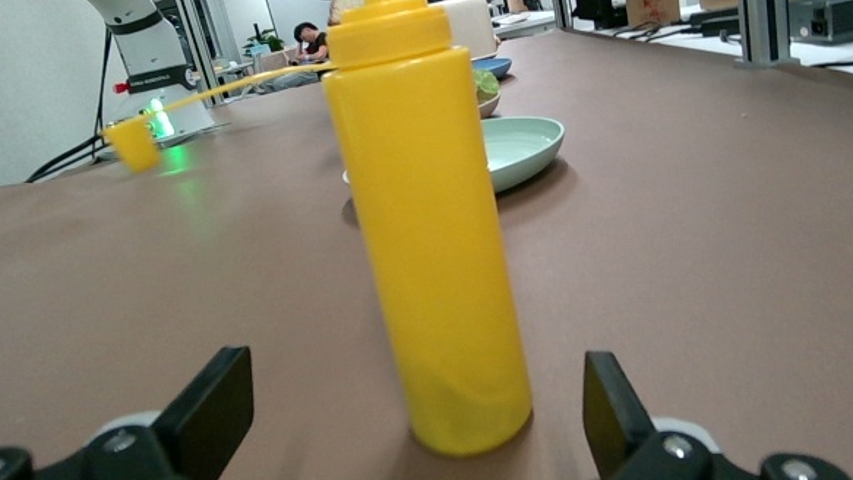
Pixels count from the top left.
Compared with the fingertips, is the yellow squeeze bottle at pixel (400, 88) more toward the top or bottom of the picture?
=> top
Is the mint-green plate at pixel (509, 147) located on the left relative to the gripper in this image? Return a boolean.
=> false
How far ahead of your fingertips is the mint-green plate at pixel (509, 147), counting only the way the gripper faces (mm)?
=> 391 mm
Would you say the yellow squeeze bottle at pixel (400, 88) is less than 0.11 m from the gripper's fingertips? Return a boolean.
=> true
